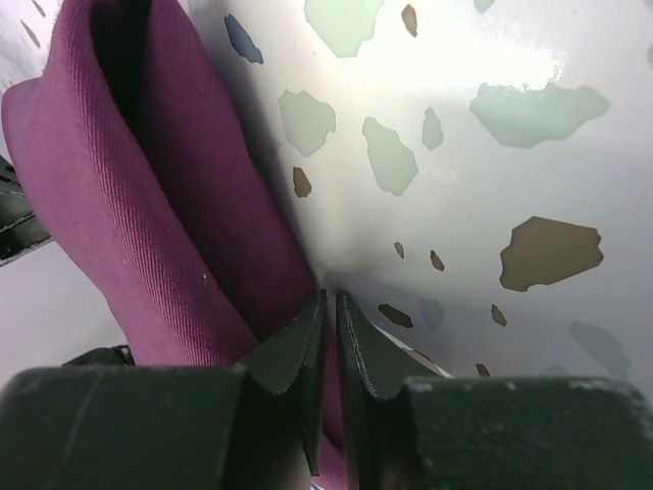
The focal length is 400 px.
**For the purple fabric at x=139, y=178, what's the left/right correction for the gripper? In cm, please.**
4.6 centimetres to the left

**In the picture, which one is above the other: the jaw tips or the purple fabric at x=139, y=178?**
the purple fabric at x=139, y=178

